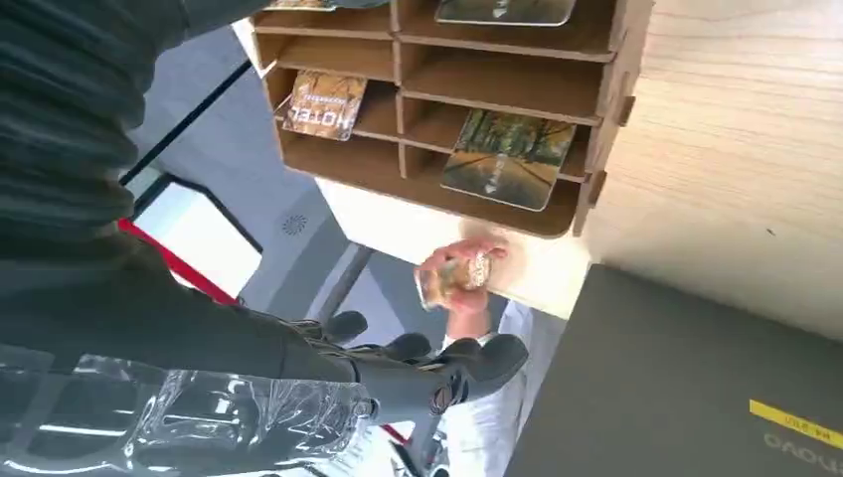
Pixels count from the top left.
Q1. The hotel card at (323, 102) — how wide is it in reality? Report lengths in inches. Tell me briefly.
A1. My estimate is 1.4 inches.

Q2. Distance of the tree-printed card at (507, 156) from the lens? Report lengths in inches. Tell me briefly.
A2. Somewhere near 7.8 inches.

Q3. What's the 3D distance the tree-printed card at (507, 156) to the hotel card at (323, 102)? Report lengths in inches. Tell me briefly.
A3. About 4.5 inches, straight-line.

